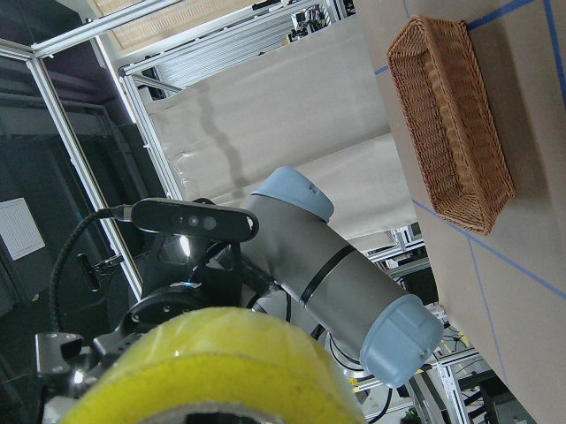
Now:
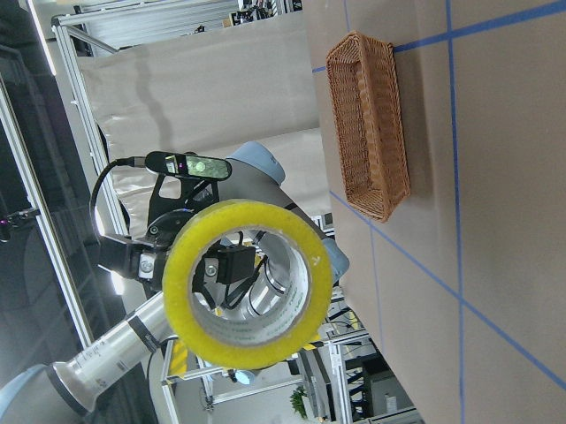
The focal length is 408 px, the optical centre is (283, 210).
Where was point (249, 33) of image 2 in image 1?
[305, 47]
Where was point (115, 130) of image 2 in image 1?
[187, 167]
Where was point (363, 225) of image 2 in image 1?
[458, 236]
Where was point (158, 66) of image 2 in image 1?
[220, 98]
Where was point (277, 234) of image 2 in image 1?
moved
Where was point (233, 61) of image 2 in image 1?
[291, 79]
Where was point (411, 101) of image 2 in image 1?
[500, 83]
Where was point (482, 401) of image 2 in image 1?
out of view
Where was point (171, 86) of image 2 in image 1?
[234, 115]
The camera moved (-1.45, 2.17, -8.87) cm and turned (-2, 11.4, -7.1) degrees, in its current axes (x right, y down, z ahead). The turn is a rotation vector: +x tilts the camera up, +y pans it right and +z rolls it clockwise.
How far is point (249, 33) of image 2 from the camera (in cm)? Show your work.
Same point in image 1: (305, 47)
Lens distortion: small
Corrected for the turn = (305, 47) rotated by (2, -11.4, 7.1) degrees = (245, 29)
Disparity in x = 245 − 249 = -4 px, too small to triangulate
Depth ≈ 175.2 cm
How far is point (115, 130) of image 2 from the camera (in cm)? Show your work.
Same point in image 1: (187, 167)
Lens distortion: small
Corrected for the turn = (187, 167) rotated by (2, -11.4, 7.1) degrees = (103, 131)
Disparity in x = 103 − 115 = -12 px
Pixels from centre = 103 − 283 = -180 px
Depth = (focal length × move right − pixels from centre × move ahead) / disparity = (408 × (-1.45) − (-180) × (-8.87)) / (-12) = (-591.6 − 1596.6) / (-12) = -2188.2 / (-12) = 182.3 cm
